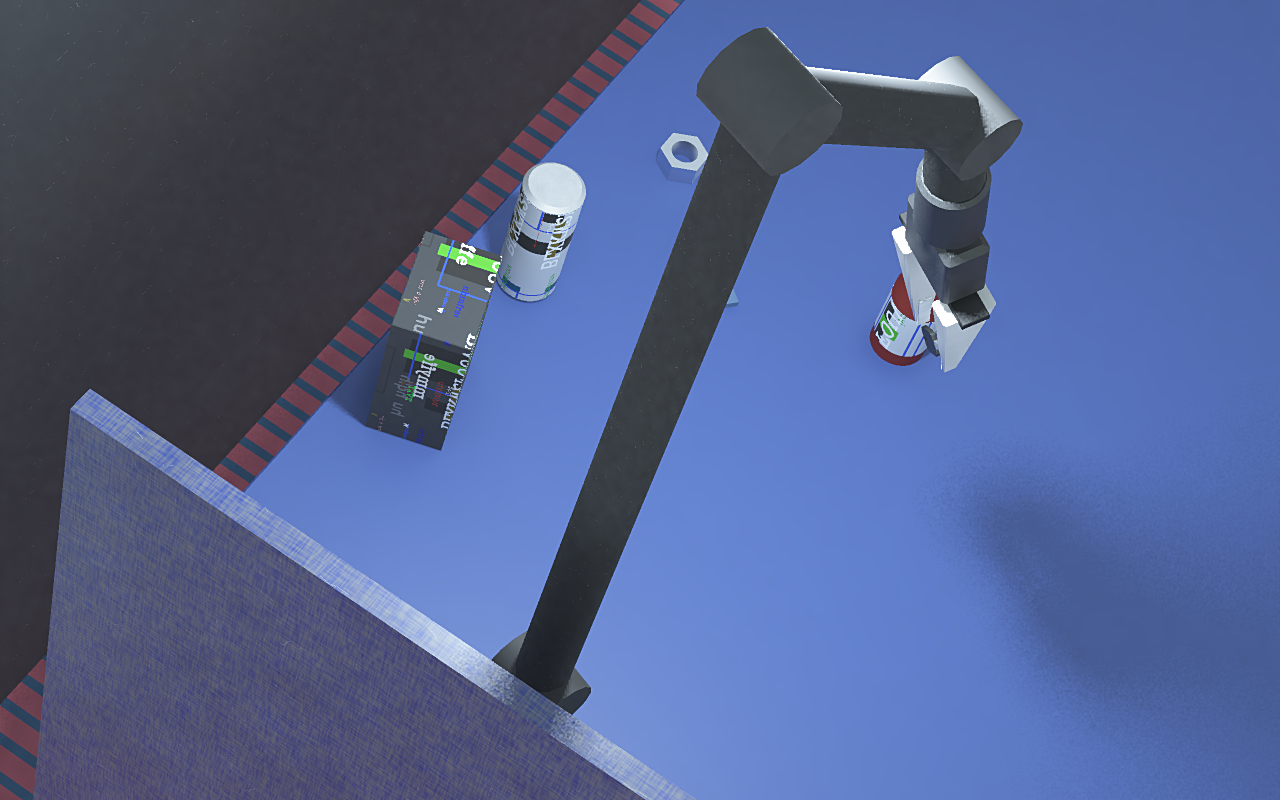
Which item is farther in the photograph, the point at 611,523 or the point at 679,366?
the point at 611,523

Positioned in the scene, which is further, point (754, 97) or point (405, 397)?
point (405, 397)

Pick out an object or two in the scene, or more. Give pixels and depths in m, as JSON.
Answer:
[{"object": "can", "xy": [540, 231], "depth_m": 2.340}, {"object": "key", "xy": [930, 340], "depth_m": 2.062}]

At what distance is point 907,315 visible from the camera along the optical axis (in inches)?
95.20

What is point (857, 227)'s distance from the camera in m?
2.549

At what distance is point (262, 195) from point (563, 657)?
1.072 metres

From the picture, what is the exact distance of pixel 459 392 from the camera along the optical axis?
2.293 m

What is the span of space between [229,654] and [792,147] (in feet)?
2.100

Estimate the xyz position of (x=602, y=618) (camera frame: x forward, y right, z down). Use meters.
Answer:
(2.275, -0.030, 0.175)

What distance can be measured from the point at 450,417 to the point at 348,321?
4.125 ft

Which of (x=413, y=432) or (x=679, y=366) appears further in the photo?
(x=413, y=432)

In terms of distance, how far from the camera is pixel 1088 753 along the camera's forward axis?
2.305m

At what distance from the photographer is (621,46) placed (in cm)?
385.8

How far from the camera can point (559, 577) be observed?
1.900m

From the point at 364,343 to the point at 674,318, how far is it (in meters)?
1.909

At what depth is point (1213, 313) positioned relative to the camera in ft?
8.480

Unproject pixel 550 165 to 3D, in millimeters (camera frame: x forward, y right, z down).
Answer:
(2340, -74, -193)

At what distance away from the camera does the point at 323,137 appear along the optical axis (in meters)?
2.988
